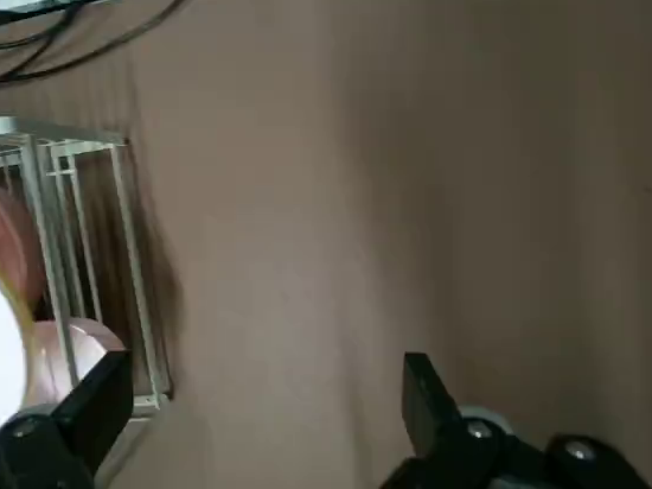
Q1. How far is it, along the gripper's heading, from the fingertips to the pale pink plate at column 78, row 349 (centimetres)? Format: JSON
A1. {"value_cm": 22.9}

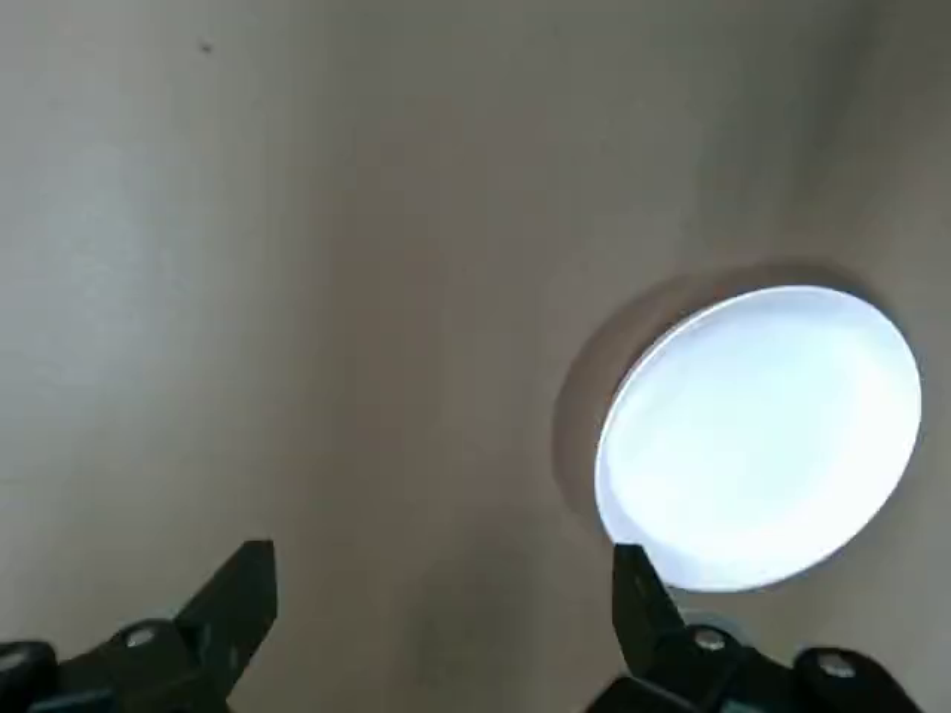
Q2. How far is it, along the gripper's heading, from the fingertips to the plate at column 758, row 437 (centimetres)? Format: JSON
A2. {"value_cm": 17.8}

